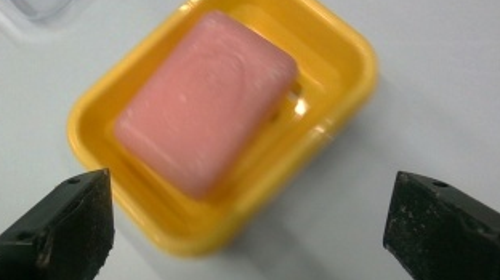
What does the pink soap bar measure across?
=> 0.051m.
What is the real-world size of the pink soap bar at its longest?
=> 0.075m.
